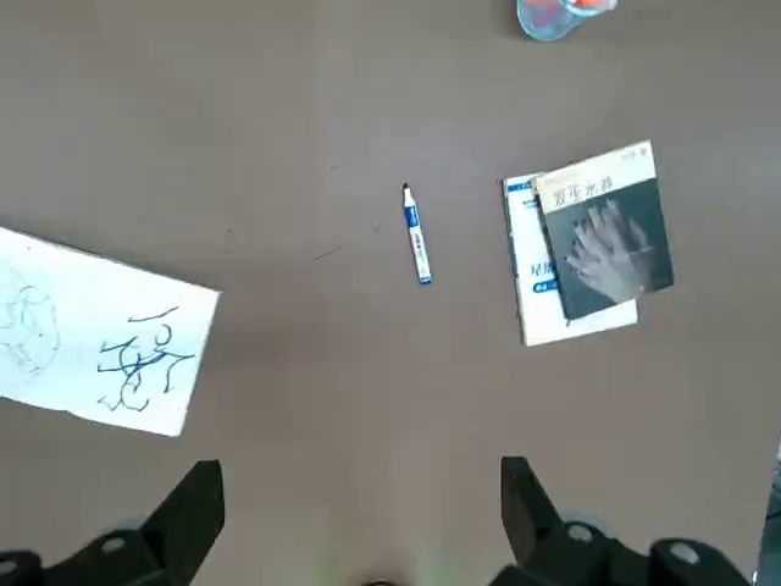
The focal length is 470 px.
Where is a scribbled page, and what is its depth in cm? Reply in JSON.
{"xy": [104, 336], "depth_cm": 60.2}
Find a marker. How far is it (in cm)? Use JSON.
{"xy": [410, 208], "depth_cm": 63.2}
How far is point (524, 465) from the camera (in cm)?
12.5
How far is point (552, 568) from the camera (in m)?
0.085
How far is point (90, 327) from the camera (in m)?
0.598
